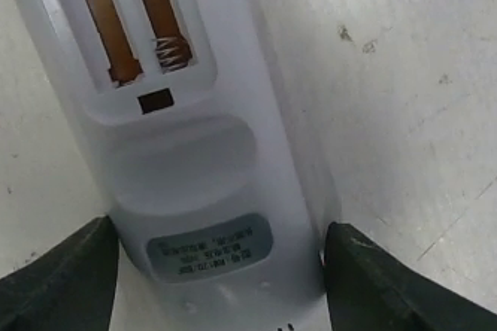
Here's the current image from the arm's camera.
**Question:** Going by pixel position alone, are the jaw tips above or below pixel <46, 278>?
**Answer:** above

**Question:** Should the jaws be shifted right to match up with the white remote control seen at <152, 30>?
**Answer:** nope

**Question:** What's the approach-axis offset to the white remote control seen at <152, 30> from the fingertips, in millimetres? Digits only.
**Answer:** 13

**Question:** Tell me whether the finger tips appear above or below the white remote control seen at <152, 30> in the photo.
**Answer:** below

